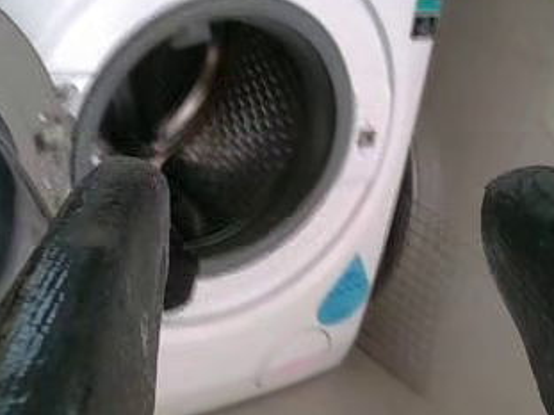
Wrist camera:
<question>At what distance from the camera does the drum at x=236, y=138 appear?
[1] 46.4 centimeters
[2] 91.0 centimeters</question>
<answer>[2] 91.0 centimeters</answer>
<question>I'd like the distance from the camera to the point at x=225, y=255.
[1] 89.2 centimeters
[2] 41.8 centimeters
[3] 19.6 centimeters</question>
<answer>[1] 89.2 centimeters</answer>
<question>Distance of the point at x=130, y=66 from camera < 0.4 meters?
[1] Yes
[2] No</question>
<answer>[2] No</answer>
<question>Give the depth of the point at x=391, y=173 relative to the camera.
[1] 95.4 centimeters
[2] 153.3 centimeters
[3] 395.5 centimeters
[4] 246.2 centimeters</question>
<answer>[1] 95.4 centimeters</answer>
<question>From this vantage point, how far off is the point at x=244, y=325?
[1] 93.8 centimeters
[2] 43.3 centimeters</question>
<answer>[1] 93.8 centimeters</answer>
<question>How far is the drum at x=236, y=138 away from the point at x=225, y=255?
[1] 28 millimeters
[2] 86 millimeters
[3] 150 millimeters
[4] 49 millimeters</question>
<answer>[3] 150 millimeters</answer>
